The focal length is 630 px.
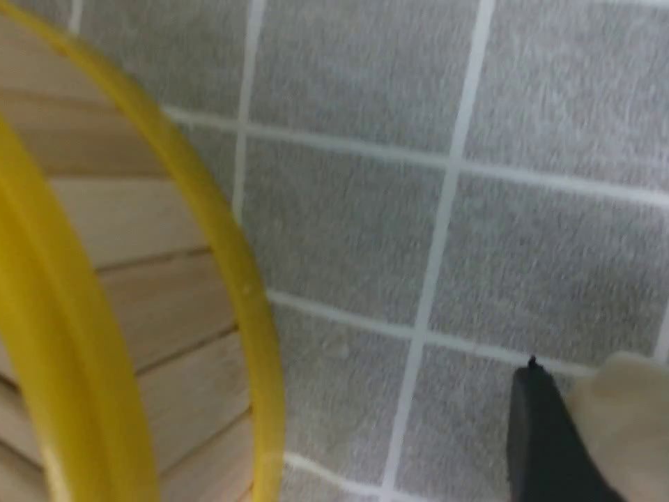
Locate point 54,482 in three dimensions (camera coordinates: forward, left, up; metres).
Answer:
(0.102, 0.044, -0.037)

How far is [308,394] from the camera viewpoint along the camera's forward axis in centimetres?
17.0

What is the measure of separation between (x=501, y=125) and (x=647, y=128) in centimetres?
3.2

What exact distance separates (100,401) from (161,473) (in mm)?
19

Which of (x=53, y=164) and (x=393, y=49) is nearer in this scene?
(x=53, y=164)

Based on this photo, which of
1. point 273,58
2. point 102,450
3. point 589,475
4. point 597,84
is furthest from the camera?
point 273,58

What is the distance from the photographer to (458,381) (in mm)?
158

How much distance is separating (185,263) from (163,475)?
4.5 centimetres

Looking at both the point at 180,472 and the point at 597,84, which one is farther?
the point at 597,84

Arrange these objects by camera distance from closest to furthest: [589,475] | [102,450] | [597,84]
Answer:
[589,475], [102,450], [597,84]

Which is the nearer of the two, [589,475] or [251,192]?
[589,475]

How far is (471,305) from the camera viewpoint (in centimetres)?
15.5

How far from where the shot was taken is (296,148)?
0.165 meters

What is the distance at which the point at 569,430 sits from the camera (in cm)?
9.2

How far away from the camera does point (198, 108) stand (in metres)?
0.172

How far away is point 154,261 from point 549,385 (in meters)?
0.080

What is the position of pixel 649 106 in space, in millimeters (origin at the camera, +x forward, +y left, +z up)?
(140, -71, 32)

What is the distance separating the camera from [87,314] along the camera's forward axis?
0.356ft

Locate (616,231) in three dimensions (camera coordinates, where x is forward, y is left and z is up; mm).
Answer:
(144, -65, 4)

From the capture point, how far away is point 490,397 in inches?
6.15

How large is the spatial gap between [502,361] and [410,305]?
2.7 cm

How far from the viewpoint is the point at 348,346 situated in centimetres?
16.5

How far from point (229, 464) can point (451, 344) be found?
0.198 ft
